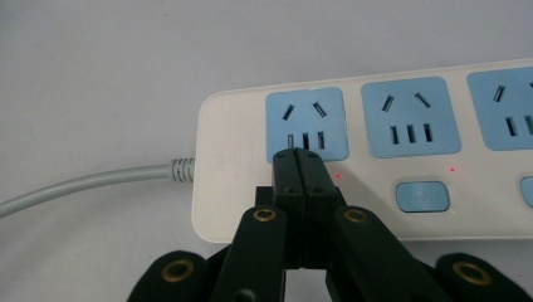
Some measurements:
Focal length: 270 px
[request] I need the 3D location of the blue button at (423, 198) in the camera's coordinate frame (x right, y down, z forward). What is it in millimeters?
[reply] (58, 17, 100)
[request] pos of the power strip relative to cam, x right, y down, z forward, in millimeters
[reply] (64, 7, 102)
